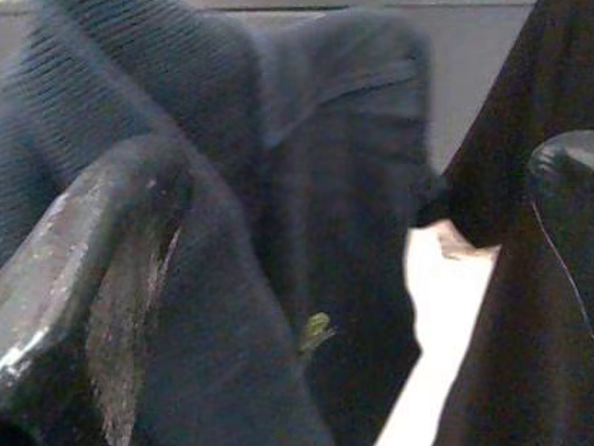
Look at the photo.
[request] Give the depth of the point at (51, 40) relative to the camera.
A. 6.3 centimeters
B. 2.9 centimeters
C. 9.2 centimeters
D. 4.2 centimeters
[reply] C. 9.2 centimeters
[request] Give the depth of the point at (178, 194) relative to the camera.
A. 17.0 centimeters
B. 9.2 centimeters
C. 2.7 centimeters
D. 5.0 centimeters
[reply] B. 9.2 centimeters
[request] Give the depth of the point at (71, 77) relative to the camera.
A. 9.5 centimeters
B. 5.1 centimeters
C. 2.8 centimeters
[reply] A. 9.5 centimeters
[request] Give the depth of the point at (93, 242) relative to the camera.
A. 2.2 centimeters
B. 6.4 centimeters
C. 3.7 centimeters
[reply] B. 6.4 centimeters
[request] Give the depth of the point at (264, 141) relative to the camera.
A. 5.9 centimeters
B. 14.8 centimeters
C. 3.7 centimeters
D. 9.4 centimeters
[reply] B. 14.8 centimeters
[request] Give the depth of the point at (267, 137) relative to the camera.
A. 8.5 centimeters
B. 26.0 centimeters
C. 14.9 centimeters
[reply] C. 14.9 centimeters
